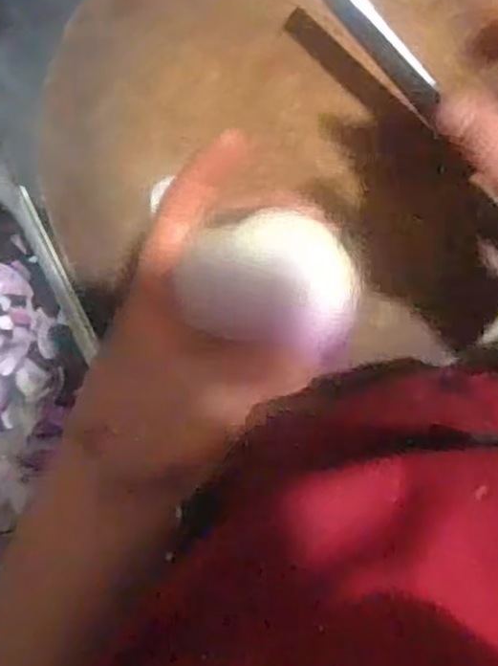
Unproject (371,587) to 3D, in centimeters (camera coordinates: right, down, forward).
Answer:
(4.9, 10.1, 32.0)

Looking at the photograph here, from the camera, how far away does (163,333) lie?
332mm

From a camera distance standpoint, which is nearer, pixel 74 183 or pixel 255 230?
pixel 255 230

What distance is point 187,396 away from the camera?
33.7cm

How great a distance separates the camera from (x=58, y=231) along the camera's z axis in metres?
0.615

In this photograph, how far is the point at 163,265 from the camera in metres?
0.324

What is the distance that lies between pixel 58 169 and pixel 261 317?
360 millimetres

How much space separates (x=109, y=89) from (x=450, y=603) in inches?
17.95

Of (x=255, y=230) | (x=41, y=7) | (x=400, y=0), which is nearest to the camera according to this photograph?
(x=255, y=230)

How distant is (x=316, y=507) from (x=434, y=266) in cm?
33.2

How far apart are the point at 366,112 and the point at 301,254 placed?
32.7 cm

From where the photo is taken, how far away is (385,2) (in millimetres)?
553

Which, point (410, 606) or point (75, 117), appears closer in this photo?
point (410, 606)

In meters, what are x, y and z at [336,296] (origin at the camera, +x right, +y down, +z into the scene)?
(0.036, -0.016, 0.304)

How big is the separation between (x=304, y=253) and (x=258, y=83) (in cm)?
33.5

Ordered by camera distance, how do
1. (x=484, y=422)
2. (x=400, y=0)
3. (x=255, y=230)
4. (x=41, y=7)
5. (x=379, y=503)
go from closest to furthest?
1. (x=255, y=230)
2. (x=379, y=503)
3. (x=484, y=422)
4. (x=400, y=0)
5. (x=41, y=7)

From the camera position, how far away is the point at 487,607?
29.5 centimetres

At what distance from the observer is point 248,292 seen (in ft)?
1.004

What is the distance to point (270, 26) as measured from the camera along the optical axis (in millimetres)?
577

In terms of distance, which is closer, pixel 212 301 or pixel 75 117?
pixel 212 301

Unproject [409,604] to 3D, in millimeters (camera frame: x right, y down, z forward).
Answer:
(62, 103, 308)

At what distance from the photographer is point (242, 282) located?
0.305 metres

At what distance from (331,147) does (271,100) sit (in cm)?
6.2
